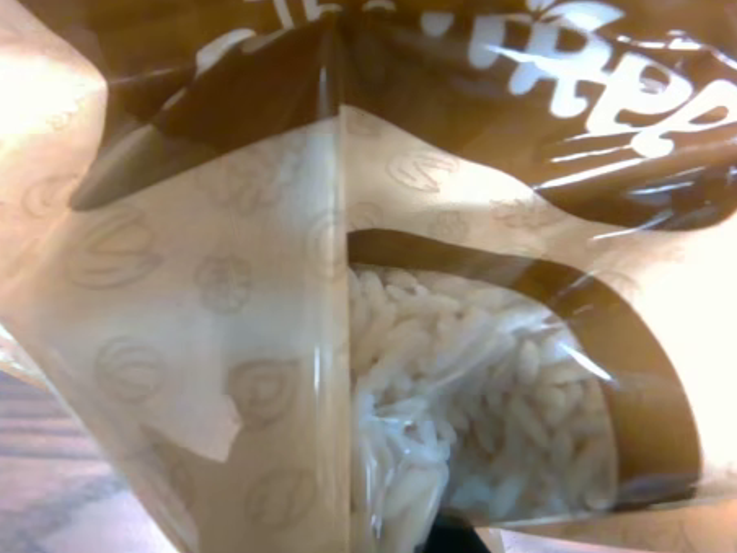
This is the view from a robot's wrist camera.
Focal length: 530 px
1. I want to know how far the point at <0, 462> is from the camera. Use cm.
I'd say 20.3 centimeters.
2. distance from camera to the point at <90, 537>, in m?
Its depth is about 0.209 meters.
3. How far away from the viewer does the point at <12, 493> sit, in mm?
204 millimeters, roughly.
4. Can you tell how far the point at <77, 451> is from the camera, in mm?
About 208 millimeters.
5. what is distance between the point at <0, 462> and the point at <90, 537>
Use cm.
I'd say 4.7 centimeters.
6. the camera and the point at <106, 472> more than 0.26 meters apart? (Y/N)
N
